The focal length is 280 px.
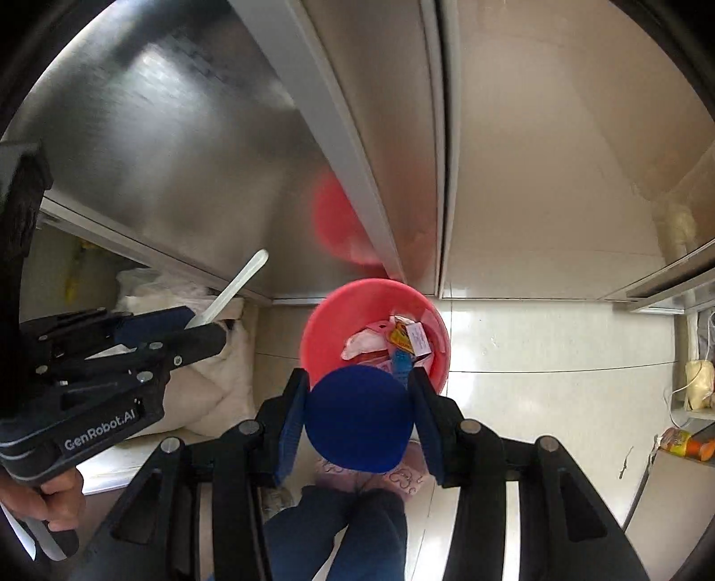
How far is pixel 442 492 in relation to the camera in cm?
49.5

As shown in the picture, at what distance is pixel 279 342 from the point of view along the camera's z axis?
0.614 metres

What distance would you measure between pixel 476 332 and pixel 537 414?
24.9cm

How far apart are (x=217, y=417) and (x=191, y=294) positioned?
0.871ft

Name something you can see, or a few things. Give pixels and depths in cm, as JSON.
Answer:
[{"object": "round blue lid", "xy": [358, 418], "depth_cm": 10.3}]

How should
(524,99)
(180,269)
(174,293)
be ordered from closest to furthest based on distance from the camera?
(524,99) < (180,269) < (174,293)

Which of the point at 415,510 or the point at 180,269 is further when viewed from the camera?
the point at 415,510

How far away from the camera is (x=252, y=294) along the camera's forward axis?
494mm

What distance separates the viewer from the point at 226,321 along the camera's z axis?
50.4 cm

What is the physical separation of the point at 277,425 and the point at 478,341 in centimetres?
55.2

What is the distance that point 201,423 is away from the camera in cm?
46.6

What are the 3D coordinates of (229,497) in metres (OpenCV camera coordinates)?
(-0.030, 0.044, 0.046)

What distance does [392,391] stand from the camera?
0.108 meters

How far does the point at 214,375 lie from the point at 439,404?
1.712ft

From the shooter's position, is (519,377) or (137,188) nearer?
(137,188)

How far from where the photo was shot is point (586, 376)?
460 millimetres

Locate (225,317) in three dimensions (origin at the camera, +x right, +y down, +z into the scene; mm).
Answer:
(-258, 25, 484)

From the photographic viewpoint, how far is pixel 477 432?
70 millimetres
